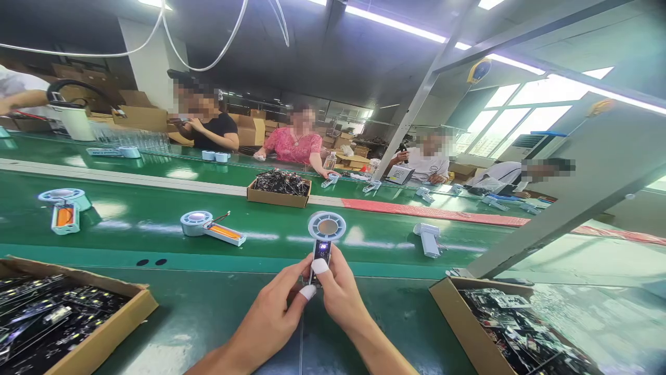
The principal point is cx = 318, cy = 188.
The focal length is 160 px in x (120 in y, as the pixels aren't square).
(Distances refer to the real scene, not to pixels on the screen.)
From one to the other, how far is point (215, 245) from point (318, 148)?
37.08 inches

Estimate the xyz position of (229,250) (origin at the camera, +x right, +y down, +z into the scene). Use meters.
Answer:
(-0.201, 0.186, 0.368)

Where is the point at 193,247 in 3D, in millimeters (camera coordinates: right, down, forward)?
(-277, 173, 361)

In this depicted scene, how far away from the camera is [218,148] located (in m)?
1.385

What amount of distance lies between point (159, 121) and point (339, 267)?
2001mm

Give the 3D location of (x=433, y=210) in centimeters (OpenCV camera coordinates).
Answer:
(56.6, 14.9, 80.7)

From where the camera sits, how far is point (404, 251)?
1.545 feet

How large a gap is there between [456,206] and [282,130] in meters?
4.630

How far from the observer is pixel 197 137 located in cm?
129.5

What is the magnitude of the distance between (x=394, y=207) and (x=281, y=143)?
910 millimetres

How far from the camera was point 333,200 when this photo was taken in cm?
71.7

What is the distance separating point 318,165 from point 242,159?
0.683m

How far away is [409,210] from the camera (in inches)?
29.36

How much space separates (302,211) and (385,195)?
858 mm

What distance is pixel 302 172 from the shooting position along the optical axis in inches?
40.20

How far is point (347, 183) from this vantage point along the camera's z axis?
1.660 metres

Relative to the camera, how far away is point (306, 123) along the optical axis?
1.066 metres

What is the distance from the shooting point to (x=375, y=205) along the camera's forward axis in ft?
2.381
